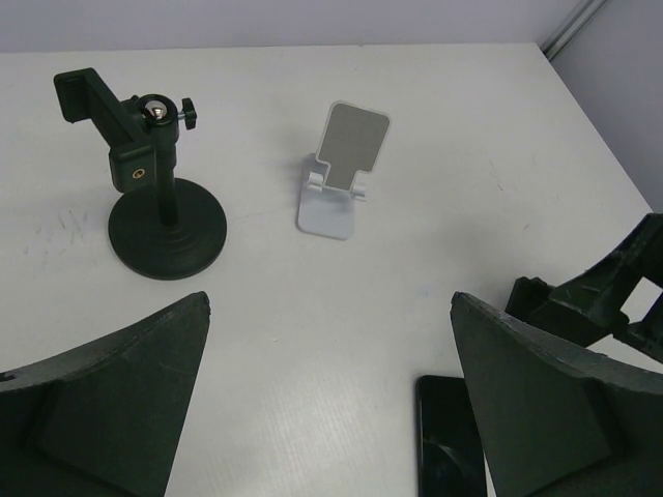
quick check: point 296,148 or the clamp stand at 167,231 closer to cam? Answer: The clamp stand at 167,231.
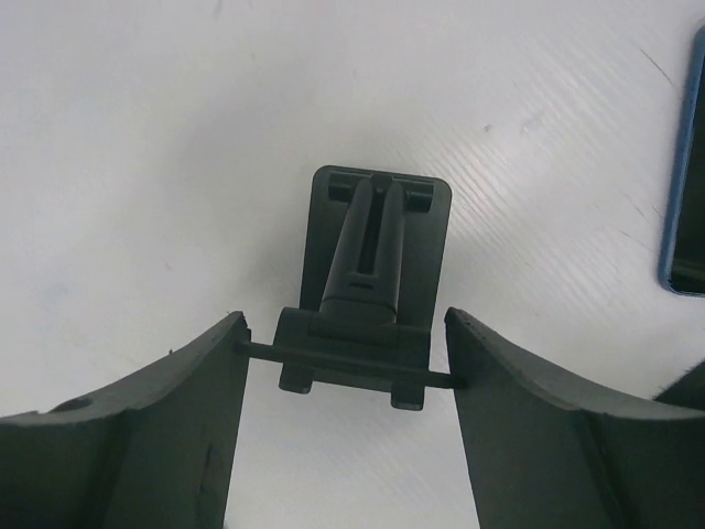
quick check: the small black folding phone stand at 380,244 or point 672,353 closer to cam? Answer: The small black folding phone stand at 380,244.
